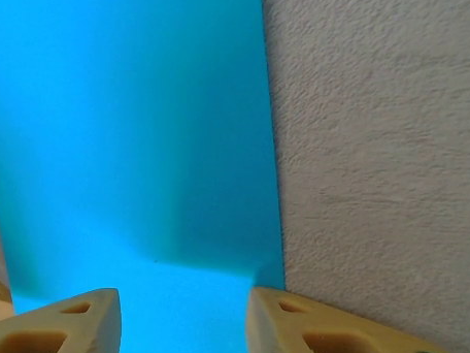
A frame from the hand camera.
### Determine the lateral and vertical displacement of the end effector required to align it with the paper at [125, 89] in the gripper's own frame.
left by 0.6 inches, then up by 1.8 inches

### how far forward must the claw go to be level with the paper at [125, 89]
approx. 0.8 inches

